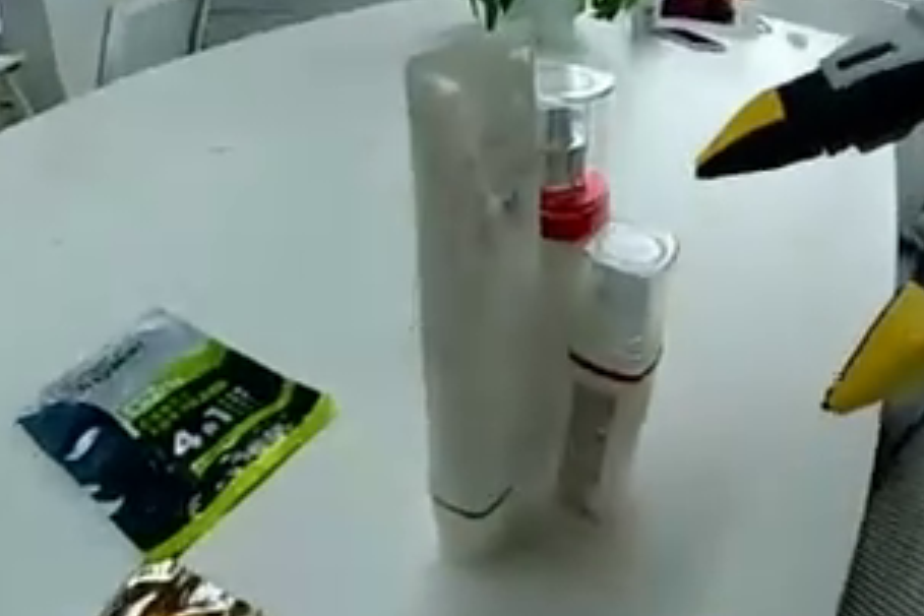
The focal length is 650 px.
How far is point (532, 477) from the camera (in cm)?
25.6
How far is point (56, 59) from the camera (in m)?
2.20
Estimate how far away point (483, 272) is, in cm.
16.0
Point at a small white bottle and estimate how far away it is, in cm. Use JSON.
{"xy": [623, 300], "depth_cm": 18.9}
